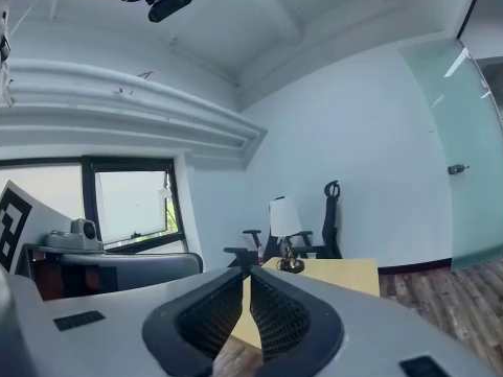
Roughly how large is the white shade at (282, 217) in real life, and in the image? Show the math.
True size ≈ 18.2 cm
Endpoints: (278, 199), (287, 235)
Apparent size = √((287 - 278)² + (235 - 199)²) = 37 px
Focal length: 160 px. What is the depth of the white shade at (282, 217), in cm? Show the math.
Distance from the camera = focal length · true size / apparent size = 160 · 18.2 / 37 = 78.7 cm
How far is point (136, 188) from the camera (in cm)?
153.0
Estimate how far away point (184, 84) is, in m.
1.709
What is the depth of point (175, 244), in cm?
166.4
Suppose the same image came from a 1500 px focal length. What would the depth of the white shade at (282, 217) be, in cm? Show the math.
Distance from the camera = focal length · true size / apparent size = 1500 · 18.2 / 37 = 737.8 cm
